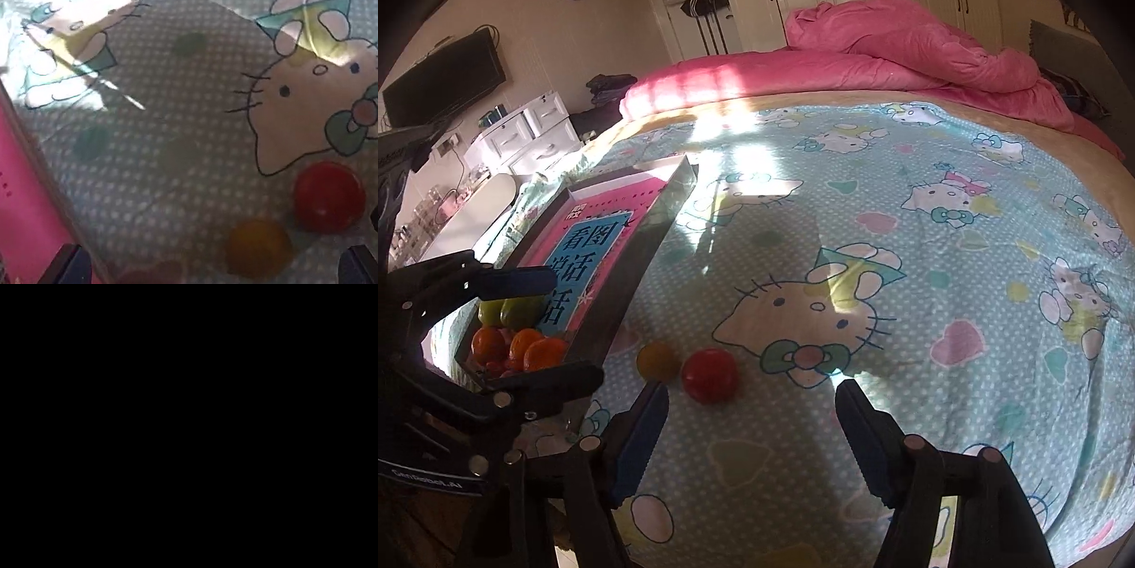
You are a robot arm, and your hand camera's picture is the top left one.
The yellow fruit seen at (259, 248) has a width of 2.8 cm.
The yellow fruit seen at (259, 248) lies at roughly 15.6 cm from the camera.
